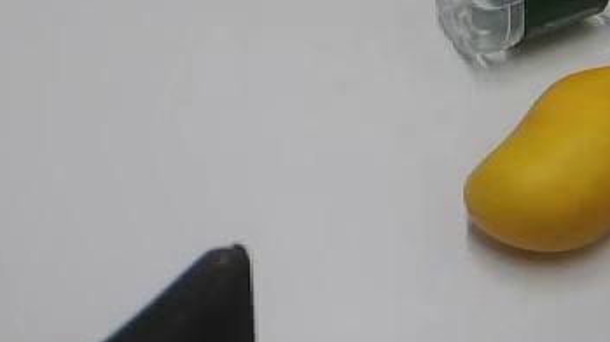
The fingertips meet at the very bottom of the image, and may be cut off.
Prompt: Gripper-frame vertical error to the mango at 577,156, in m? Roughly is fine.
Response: down by 0.09 metres

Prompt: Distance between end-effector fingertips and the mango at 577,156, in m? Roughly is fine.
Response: 0.25 metres

